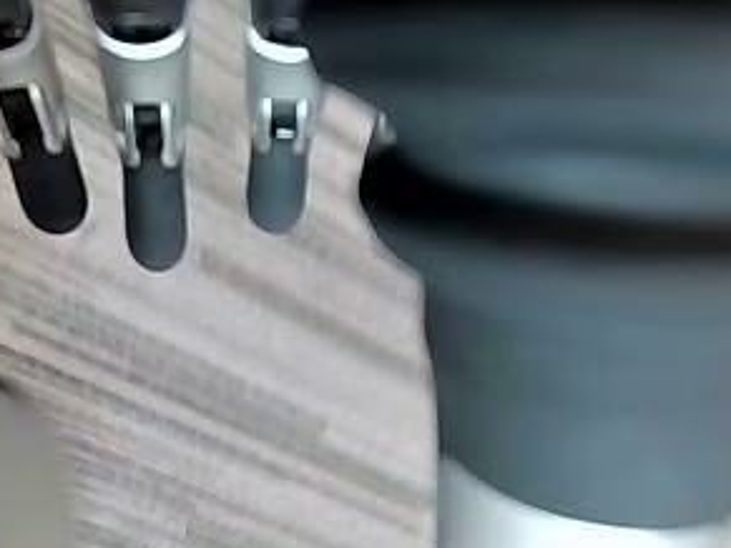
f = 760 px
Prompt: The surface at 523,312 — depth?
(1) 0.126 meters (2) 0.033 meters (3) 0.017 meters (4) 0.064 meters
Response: 4

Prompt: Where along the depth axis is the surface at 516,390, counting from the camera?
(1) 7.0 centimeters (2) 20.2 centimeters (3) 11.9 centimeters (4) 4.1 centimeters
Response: 1

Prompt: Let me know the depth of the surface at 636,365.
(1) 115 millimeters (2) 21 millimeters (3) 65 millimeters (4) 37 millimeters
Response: 3

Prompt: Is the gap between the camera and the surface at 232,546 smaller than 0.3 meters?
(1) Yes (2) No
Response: 2

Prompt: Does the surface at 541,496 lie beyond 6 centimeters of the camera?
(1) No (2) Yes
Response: 2

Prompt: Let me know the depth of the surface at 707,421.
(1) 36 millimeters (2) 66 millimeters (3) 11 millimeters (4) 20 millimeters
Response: 2

